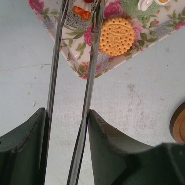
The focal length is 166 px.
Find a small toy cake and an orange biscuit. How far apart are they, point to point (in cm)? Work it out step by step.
Small toy cake: pixel (81, 11), depth ≈ 16.9 cm
Orange biscuit: pixel (116, 36), depth ≈ 21.1 cm
Difference in the image plane ≈ 4.9 cm
Depth difference = 21.1 - 16.9 = 4.2 cm
Distance = sqrt(difference in the image plane^2 + depth difference^2) = sqrt(4.9^2 + 4.2^2) = 6.5 cm
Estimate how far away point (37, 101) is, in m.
0.262
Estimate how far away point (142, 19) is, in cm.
21.0
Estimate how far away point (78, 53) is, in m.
0.230
